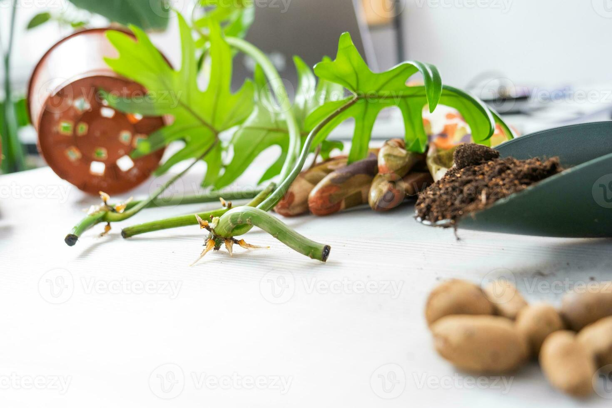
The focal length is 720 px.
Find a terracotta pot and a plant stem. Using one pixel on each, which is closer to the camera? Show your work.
Terracotta pot: pixel (88, 117), depth ≈ 59.2 cm
Plant stem: pixel (188, 217), depth ≈ 47.1 cm
Compare the depths: 47.1 < 59.2
Closer: plant stem
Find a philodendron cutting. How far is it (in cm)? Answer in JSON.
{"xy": [265, 122], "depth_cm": 57.8}
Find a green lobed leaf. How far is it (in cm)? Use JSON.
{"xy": [389, 97], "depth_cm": 50.7}
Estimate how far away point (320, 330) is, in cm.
35.1
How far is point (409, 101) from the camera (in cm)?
50.5
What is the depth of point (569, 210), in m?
0.38
